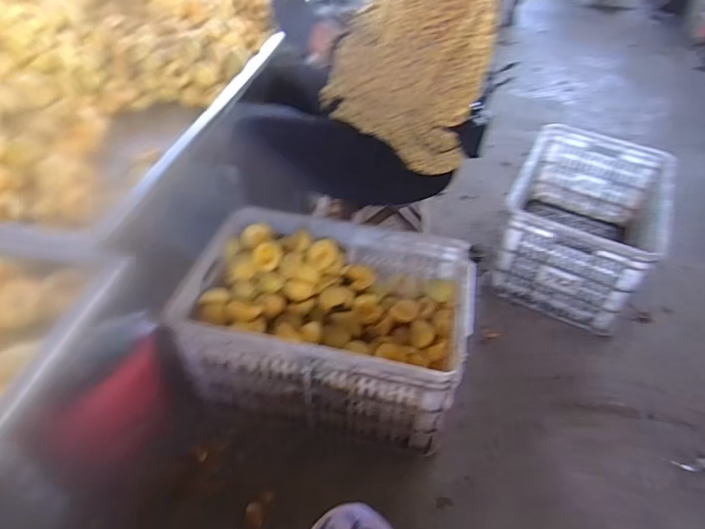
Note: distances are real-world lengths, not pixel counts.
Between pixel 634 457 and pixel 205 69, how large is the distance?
131.1 centimetres

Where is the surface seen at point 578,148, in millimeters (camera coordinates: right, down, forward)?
(725, -369, 1495)

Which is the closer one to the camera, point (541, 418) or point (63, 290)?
point (63, 290)

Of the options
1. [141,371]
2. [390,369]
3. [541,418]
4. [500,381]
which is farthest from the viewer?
[500,381]

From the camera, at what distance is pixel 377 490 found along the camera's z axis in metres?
0.869

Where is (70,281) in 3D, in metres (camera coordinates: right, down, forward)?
(-0.388, 0.023, 0.680)

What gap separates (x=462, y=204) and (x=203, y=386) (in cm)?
107.6

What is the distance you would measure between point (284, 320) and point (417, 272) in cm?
31.8

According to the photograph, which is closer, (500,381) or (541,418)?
(541,418)

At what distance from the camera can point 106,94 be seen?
3.487 ft

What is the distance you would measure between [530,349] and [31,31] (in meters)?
1.378

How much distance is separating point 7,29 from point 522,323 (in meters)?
1.364

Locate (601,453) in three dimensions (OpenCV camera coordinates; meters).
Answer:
(0.546, 0.413, 1.020)

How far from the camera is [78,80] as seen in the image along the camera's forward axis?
105.4 cm

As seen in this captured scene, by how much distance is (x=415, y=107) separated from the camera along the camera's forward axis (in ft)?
3.266

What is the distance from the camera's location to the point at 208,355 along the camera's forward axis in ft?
3.082

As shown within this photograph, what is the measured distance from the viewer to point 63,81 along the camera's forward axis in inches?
40.32

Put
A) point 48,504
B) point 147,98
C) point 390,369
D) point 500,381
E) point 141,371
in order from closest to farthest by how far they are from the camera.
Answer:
1. point 48,504
2. point 390,369
3. point 141,371
4. point 147,98
5. point 500,381

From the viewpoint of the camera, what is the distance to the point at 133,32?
1200 mm

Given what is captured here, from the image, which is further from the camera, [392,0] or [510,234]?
[510,234]

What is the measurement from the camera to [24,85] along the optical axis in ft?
3.137

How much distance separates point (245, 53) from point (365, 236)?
0.648m

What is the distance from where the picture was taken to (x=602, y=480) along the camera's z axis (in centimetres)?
101.5
